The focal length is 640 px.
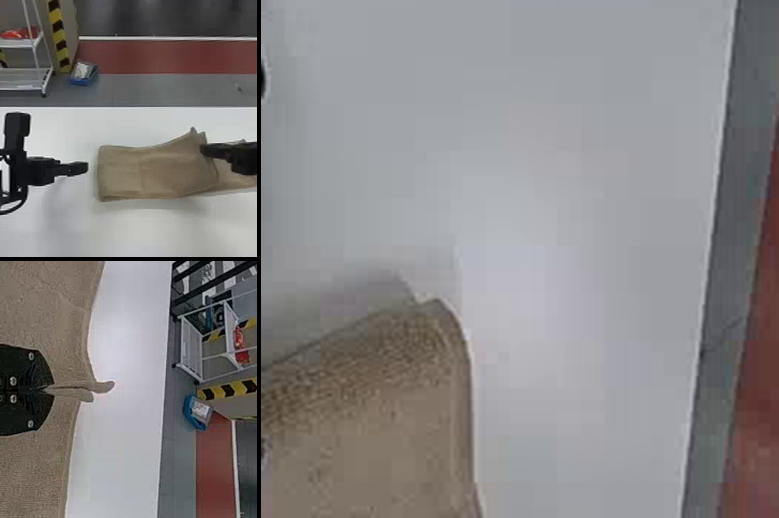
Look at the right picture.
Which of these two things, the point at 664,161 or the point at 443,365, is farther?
the point at 664,161

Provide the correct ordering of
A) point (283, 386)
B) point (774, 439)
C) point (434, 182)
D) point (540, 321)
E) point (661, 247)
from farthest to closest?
1. point (774, 439)
2. point (661, 247)
3. point (540, 321)
4. point (434, 182)
5. point (283, 386)

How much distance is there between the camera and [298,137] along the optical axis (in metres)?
0.224

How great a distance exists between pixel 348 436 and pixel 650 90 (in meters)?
0.222

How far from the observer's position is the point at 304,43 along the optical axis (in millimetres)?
215

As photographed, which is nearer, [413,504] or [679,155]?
[413,504]

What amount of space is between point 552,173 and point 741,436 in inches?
103.61

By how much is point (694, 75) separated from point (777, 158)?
6.241ft

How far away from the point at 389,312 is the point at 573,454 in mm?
188

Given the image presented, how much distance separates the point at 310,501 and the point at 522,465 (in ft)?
0.497

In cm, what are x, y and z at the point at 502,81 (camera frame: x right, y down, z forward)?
(-0.7, -7.5, 27.1)

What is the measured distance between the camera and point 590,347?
1.230 ft

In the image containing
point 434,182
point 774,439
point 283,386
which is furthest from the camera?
point 774,439

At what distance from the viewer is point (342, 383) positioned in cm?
24.4

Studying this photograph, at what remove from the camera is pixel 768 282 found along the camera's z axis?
2346 mm

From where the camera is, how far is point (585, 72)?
11.77 inches

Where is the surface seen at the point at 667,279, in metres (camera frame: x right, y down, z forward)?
(0.093, 0.013, 0.402)

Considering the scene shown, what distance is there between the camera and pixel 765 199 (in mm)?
2130

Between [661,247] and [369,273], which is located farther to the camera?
[661,247]

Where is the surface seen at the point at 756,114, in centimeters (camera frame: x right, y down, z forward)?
(71.0, -43.5, 192.2)

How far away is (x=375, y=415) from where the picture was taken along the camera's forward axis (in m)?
0.255

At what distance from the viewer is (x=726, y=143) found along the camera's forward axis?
1.872 meters

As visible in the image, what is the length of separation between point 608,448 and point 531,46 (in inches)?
10.66
